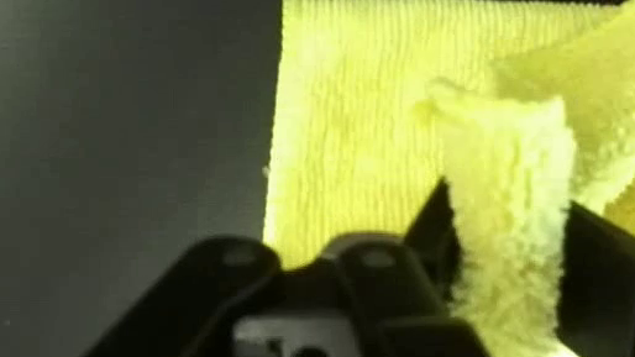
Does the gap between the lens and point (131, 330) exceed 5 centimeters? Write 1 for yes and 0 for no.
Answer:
1
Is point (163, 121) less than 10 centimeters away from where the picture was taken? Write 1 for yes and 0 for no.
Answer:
0
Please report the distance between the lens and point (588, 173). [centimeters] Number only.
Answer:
16
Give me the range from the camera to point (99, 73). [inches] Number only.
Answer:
9
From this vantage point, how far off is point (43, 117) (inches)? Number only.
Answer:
9
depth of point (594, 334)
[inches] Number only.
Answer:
5
